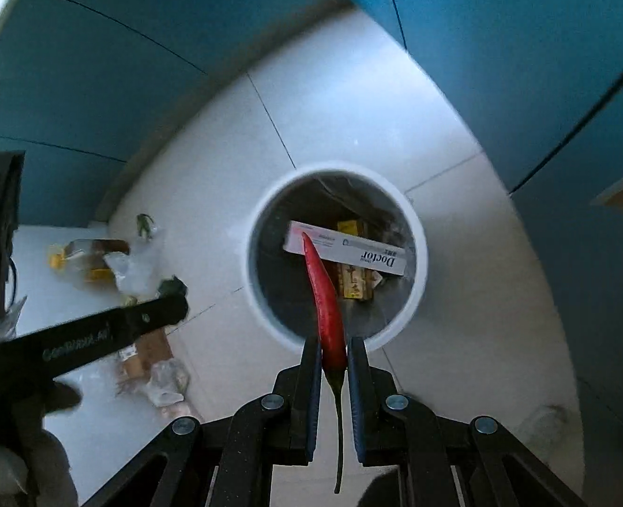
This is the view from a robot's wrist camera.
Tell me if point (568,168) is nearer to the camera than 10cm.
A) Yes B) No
B
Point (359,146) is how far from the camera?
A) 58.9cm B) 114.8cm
A
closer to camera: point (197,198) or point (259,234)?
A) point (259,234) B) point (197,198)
A
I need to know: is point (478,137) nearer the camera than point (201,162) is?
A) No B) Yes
B
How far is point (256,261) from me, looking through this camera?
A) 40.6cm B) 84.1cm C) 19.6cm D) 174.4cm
A
